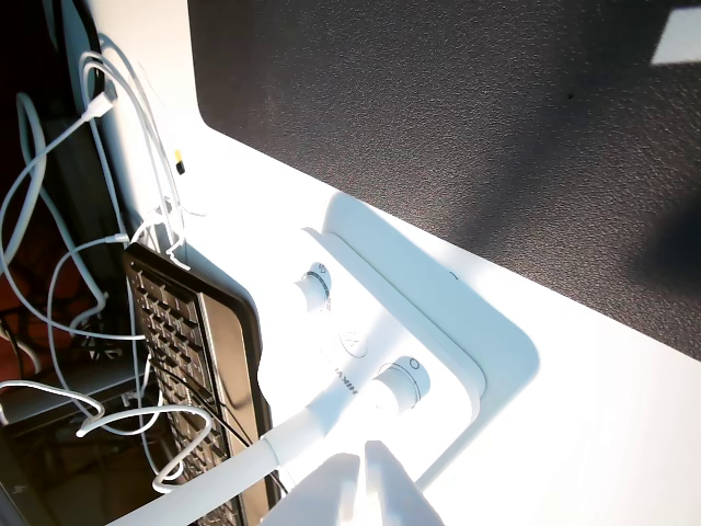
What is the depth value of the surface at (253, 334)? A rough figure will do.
19 centimeters

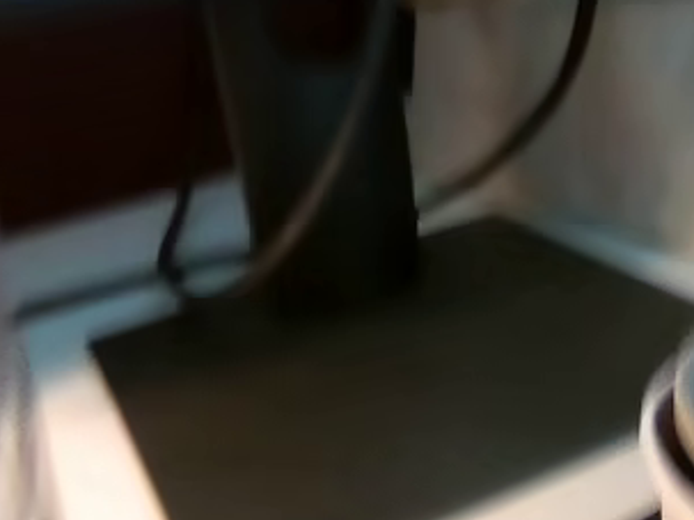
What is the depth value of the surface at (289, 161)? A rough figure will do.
31 centimeters

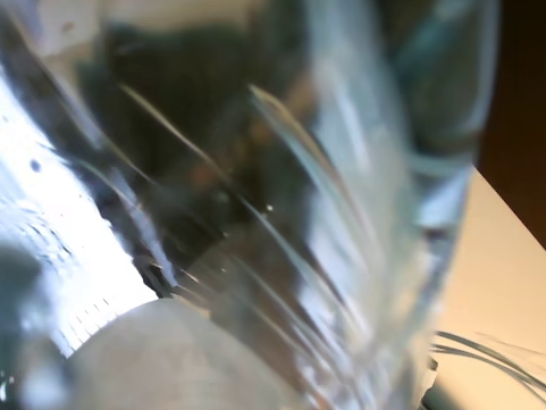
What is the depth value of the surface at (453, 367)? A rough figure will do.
27 centimeters

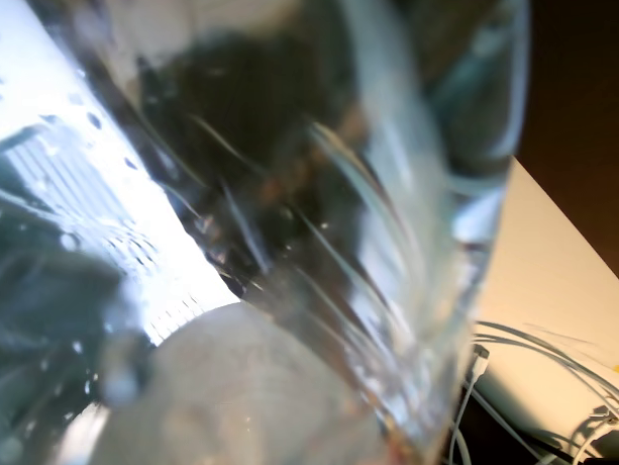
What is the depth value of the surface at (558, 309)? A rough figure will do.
21 centimeters

